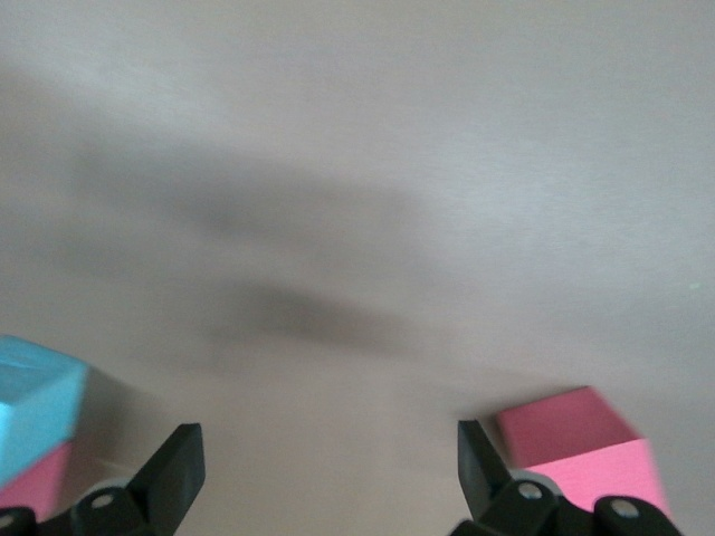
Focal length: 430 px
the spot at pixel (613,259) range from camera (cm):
25.2
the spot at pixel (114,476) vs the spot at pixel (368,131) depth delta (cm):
5.2
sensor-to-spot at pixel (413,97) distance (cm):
24.6
